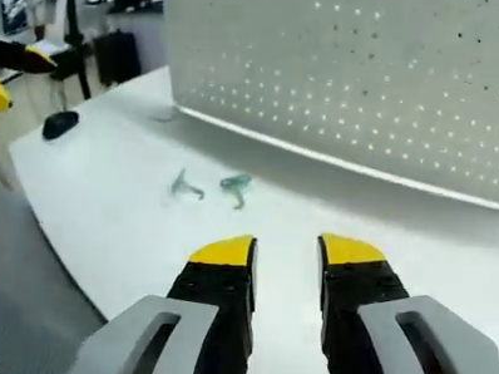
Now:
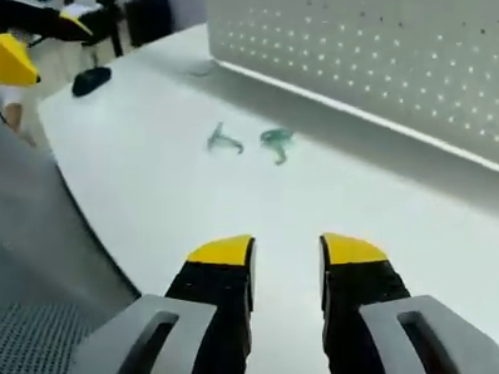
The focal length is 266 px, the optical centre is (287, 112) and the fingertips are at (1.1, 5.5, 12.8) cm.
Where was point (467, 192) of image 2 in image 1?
[426, 223]
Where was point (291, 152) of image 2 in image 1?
[249, 196]
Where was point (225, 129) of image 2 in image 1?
[187, 176]
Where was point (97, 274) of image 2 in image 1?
[75, 311]
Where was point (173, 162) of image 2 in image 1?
[139, 208]
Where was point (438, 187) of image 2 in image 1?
[397, 221]
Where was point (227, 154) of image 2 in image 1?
[189, 200]
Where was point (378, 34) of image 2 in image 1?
[330, 79]
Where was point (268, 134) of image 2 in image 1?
[227, 181]
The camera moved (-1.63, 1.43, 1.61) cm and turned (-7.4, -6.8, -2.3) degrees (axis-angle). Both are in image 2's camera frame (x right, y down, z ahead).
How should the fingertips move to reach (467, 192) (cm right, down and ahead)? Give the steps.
Same point in image 1: (426, 223)
Lens distortion: too large to triangulate
Depth ~ 26.8 cm
Right of the camera ~ 22.6 cm
Down from the camera ~ 10.1 cm
From the fingertips = (right, down, depth) - fingertips = (22.6, 10.1, 26.8) - (1.1, 5.5, 12.8) = (21.5, 4.6, 14.0) cm
Between the fingers? no
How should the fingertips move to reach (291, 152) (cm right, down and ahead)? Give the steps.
Same point in image 1: (249, 196)
Lens distortion: too large to triangulate
Depth ~ 32.5 cm
Right of the camera = (x - centre x) * depth / focal length = (291 - 287) * 32.5 / 266 = 0.5 cm
Down from the camera = (y - centre y) * depth / focal length = (152 - 112) * 32.5 / 266 = 4.9 cm
From the fingertips = (right, down, depth) - fingertips = (0.5, 4.9, 32.5) - (1.1, 5.5, 12.8) = (-0.6, -0.6, 19.7) cm
Between the fingers? no
